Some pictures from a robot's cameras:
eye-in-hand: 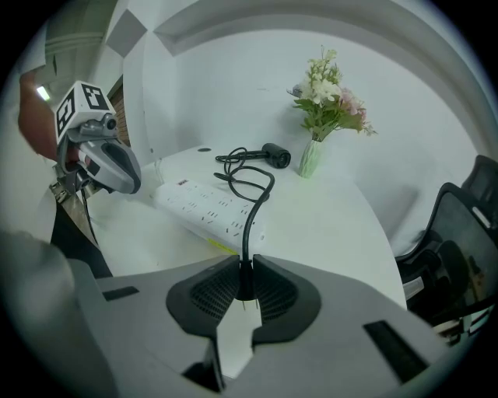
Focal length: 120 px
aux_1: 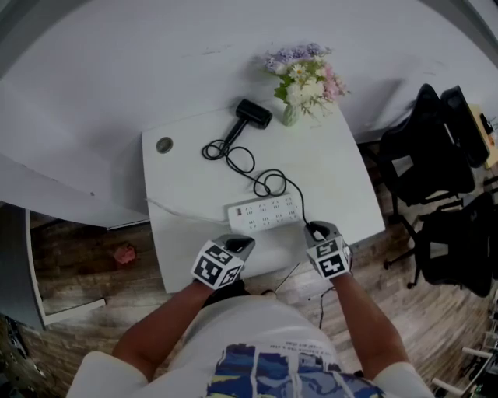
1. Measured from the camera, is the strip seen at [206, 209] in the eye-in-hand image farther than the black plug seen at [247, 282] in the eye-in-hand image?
Yes.
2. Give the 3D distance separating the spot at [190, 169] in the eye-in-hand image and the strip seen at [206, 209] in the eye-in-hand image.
About 25.2 cm.
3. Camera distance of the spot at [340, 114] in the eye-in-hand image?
About 22.5 cm.
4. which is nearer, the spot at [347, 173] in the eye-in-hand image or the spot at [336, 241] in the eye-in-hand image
The spot at [336, 241] in the eye-in-hand image.
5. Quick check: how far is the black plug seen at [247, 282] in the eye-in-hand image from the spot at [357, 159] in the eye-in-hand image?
About 59.2 cm.
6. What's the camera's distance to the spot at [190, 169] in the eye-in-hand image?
About 36.4 cm.
